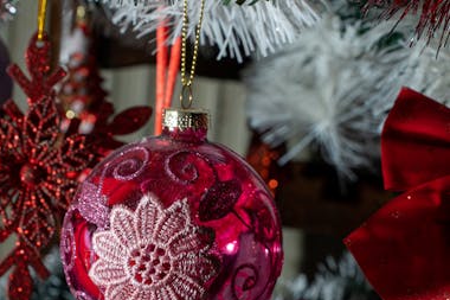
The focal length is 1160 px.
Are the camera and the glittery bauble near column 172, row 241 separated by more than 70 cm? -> no
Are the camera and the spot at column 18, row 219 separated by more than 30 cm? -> yes
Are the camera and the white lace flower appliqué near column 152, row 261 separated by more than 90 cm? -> no
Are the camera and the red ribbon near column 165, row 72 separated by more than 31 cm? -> yes
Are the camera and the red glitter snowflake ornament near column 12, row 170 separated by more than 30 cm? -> yes
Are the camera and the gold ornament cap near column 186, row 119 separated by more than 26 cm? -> yes
